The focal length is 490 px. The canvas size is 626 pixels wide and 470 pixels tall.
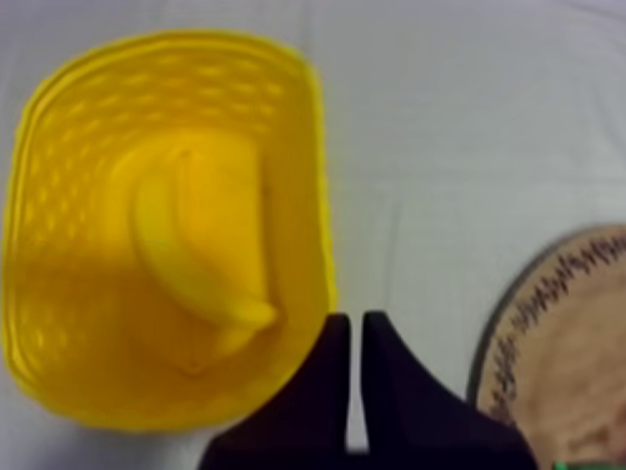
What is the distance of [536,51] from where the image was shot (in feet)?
1.401

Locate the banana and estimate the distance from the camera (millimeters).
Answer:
(166, 254), 348 millimeters

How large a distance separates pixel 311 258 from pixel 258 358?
0.098 m

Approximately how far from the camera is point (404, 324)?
357mm

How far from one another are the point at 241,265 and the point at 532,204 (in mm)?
249

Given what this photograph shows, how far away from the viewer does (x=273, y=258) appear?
13.98 inches

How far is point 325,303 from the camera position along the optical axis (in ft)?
0.826

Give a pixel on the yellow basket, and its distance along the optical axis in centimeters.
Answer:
[41, 338], 25.2 centimeters

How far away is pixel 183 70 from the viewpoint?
0.999ft

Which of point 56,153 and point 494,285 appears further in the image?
point 494,285

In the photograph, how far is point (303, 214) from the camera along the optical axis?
0.293 meters

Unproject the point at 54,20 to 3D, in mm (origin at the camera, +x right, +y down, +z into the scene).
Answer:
(-268, -217, 406)

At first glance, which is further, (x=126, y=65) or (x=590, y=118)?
(x=590, y=118)

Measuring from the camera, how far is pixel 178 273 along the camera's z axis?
34.5 cm

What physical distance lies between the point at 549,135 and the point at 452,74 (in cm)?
10.7

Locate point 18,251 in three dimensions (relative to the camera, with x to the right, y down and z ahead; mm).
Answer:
(-176, 10, 248)

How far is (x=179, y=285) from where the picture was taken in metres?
0.343

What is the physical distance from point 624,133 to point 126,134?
0.467m

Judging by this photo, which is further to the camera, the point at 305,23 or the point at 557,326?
the point at 305,23
